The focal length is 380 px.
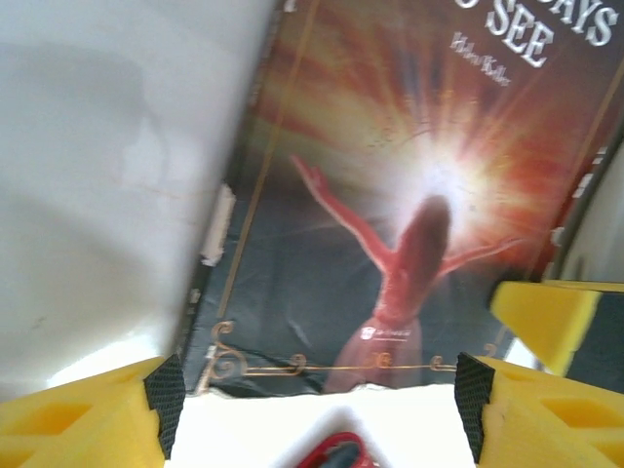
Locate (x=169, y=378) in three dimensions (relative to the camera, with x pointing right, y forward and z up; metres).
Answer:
(-0.032, 0.086, -0.033)

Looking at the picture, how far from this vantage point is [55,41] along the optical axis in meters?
0.08

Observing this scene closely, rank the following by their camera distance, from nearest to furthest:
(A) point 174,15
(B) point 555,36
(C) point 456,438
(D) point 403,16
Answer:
1. (A) point 174,15
2. (D) point 403,16
3. (B) point 555,36
4. (C) point 456,438

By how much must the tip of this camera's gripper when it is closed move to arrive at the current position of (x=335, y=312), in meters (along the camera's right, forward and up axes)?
(0.006, 0.033, 0.009)

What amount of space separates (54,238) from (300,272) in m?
0.06

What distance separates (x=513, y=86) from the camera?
139 mm

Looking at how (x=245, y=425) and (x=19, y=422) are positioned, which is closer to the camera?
(x=19, y=422)

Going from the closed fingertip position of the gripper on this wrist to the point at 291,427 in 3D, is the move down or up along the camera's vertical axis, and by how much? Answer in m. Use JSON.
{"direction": "down", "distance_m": 0.038}

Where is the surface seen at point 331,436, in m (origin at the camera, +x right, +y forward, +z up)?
(0.008, 0.155, -0.083)

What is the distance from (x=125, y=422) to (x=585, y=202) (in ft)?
0.73

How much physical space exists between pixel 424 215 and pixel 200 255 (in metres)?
0.08

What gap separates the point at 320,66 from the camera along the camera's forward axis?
101 mm

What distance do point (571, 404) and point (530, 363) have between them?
0.565 ft

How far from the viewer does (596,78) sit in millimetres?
159

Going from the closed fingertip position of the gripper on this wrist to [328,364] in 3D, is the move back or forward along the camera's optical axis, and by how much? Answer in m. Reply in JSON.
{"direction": "forward", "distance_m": 0.037}

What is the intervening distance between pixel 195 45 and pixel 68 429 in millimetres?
83

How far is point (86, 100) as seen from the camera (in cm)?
8.4

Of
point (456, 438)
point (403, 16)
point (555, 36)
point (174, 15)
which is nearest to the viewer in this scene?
point (174, 15)

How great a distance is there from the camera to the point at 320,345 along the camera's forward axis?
127 mm

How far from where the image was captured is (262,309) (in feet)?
0.37

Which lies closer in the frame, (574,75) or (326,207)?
(326,207)

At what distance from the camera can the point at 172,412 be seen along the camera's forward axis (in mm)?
88

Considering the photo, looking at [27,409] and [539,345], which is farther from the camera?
[539,345]

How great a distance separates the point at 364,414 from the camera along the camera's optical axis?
6.40 inches

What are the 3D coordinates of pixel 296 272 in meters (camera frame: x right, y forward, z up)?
(-0.005, 0.115, -0.012)

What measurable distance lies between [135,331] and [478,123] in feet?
0.42

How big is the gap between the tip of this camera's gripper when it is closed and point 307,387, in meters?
0.04
